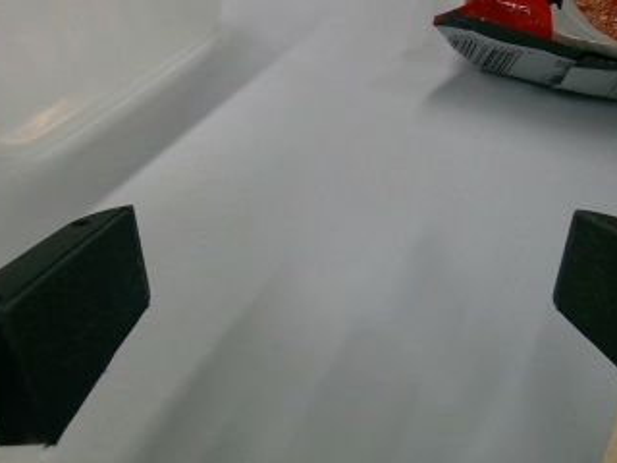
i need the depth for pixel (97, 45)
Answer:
Maybe 16 centimeters.
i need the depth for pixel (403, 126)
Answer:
Maybe 18 centimeters.
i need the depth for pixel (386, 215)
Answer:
Maybe 16 centimeters.
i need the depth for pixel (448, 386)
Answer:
Maybe 12 centimeters.
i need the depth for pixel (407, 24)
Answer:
Maybe 22 centimeters.
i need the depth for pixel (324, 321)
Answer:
Maybe 13 centimeters.
